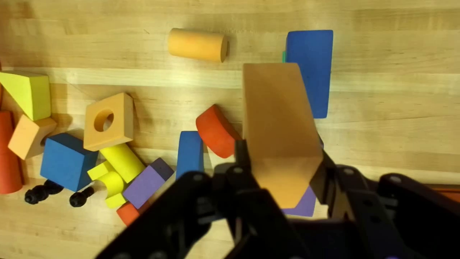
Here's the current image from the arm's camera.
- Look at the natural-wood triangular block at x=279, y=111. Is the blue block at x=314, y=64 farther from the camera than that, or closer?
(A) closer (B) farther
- B
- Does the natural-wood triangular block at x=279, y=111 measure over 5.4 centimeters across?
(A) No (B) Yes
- A
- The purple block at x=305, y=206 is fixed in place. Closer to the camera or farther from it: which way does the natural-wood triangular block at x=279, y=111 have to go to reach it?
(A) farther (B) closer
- A
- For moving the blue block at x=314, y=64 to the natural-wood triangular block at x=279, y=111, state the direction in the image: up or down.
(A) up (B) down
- B
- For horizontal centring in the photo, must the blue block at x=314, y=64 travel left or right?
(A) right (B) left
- B
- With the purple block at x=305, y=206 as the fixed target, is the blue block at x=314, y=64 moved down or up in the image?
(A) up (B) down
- B
